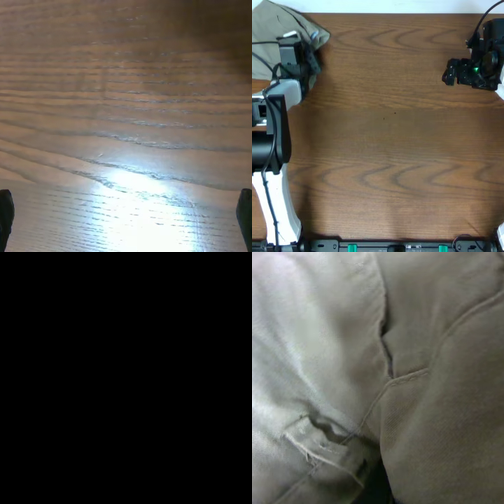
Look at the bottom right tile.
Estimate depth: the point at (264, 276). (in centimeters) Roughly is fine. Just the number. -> 16
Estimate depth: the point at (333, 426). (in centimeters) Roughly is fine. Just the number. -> 12
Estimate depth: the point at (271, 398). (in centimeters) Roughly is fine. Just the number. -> 14
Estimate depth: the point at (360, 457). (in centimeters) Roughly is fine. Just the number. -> 11
